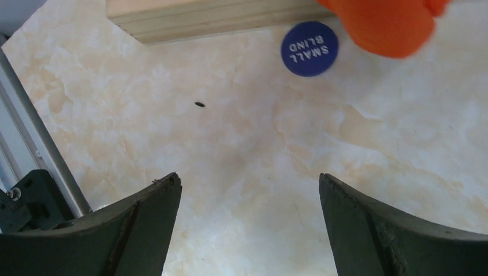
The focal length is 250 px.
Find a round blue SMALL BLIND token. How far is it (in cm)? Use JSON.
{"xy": [311, 41], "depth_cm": 20.8}
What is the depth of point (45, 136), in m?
0.266
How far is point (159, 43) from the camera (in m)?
0.243
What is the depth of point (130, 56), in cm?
24.9
